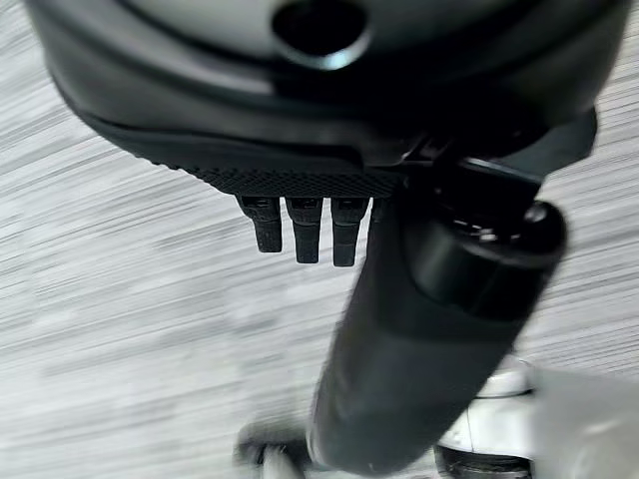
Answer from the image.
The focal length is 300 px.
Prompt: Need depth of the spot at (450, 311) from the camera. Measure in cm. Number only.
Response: 6.3

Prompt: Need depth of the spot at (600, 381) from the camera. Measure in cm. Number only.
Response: 25.0

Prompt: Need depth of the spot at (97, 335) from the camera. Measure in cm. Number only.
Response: 63.0

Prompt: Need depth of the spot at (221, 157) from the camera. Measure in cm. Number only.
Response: 6.2

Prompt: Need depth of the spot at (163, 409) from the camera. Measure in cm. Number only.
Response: 61.1

